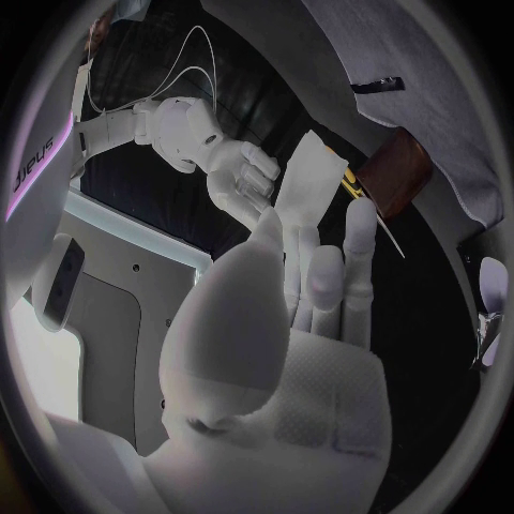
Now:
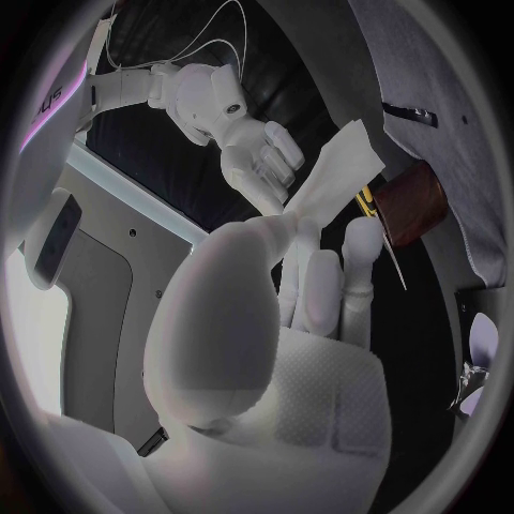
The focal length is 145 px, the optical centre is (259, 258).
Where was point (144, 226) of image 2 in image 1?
[146, 259]
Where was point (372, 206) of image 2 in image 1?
[356, 186]
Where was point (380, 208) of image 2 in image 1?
[365, 185]
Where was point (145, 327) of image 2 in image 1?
[158, 357]
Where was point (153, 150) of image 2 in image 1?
[146, 184]
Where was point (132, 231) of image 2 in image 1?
[135, 267]
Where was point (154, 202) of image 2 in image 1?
[154, 235]
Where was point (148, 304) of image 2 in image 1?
[159, 335]
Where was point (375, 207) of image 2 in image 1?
[359, 186]
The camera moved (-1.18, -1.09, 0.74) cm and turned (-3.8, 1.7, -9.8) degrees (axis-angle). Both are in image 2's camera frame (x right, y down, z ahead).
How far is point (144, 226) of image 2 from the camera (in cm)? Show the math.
Match in image 1: (146, 259)
Lens distortion: too large to triangulate
Depth ≈ 120.3 cm
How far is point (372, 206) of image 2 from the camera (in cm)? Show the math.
Match in image 1: (356, 186)
Lens distortion: too large to triangulate
Depth ≈ 16.6 cm
